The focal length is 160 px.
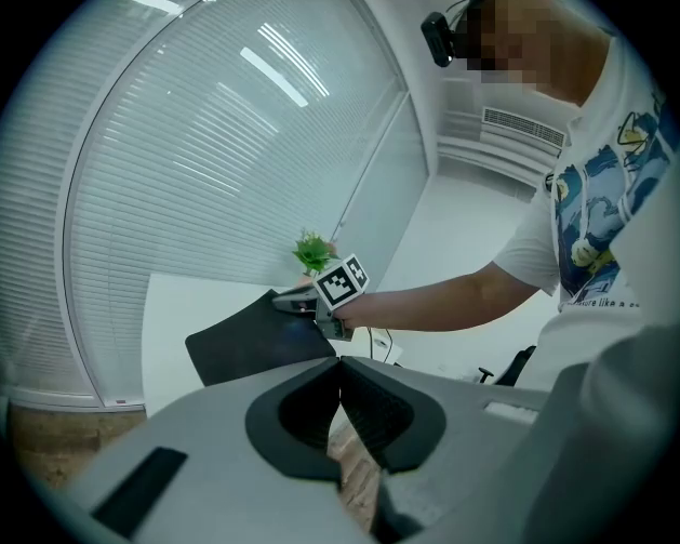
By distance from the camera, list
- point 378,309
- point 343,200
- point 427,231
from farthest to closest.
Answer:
point 427,231, point 343,200, point 378,309

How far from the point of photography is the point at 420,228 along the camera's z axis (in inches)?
71.42

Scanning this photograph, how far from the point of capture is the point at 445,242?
168.6cm

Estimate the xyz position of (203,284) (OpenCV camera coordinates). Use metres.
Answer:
(-0.464, 0.044, 0.463)

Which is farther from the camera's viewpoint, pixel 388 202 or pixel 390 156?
pixel 388 202

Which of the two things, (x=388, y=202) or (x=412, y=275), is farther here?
(x=412, y=275)

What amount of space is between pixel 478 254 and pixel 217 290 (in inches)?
89.22

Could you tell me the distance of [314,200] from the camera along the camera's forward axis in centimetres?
76.0

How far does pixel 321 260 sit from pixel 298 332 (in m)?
0.33

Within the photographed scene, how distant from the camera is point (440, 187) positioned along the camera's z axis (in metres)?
1.78

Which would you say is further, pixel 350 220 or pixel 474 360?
pixel 474 360

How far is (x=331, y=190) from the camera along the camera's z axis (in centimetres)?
81.0

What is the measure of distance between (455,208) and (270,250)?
2.11m

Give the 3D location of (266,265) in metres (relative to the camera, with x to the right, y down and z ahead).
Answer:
(-0.337, -0.030, 0.711)

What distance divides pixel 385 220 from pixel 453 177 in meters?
1.42

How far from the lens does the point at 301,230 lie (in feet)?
2.55

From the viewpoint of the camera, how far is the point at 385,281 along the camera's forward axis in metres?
1.91

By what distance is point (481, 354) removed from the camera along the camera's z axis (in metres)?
1.38

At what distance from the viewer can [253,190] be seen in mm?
530

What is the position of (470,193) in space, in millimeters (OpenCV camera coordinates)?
(1662, -1009, 1620)

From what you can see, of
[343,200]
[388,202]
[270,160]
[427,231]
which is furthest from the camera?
[427,231]

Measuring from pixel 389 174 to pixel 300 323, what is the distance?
128.8cm

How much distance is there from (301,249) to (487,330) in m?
2.09
